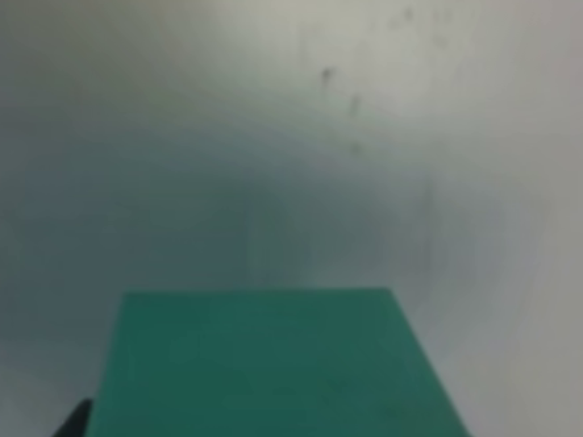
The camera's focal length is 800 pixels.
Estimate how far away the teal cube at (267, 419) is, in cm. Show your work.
True size ~ 4.2 cm
Edges: (92, 419), (458, 419)
Size in the image = 458 - 92 = 366 px
Depth = focal length * true size / size in the image = 800 * 4.2 / 366 = 9.2 cm
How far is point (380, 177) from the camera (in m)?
0.151
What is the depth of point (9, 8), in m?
0.137
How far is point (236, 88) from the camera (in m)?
0.144
